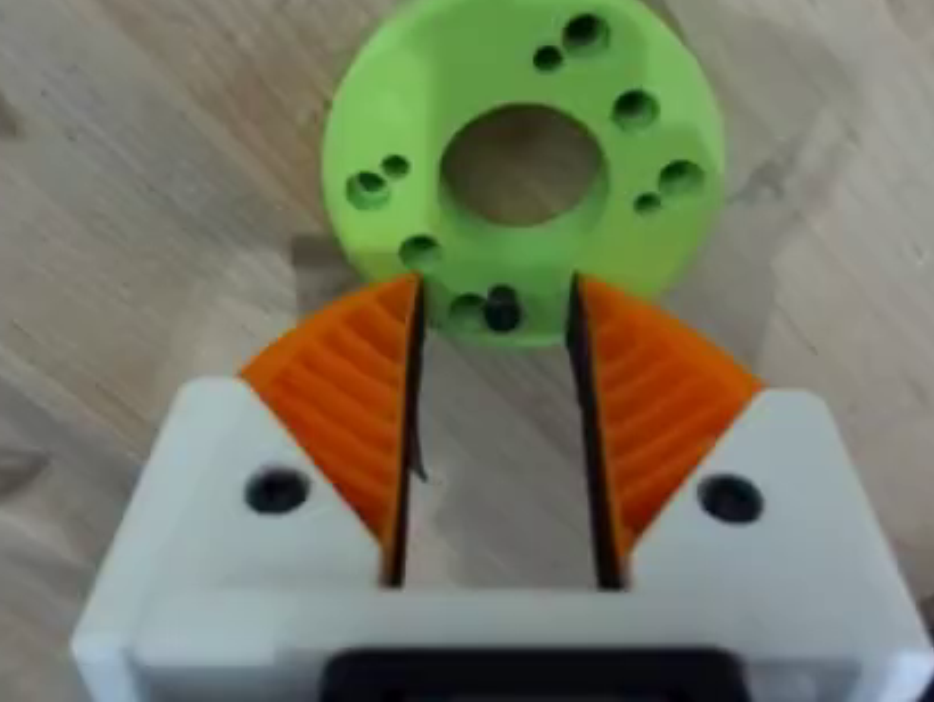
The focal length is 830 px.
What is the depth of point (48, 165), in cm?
20.0
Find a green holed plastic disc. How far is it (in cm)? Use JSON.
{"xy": [520, 33], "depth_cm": 16.7}
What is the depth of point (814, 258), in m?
0.214
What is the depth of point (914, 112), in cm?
19.6
